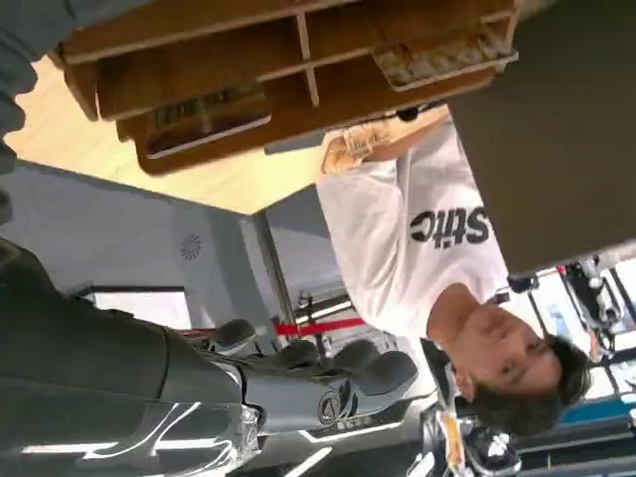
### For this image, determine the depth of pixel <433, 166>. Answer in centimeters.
88.0 centimeters

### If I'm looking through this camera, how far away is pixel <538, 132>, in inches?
13.8 inches

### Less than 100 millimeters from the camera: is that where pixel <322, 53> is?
nope

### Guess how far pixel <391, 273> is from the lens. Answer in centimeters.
82.1 centimeters

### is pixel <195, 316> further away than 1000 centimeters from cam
nope

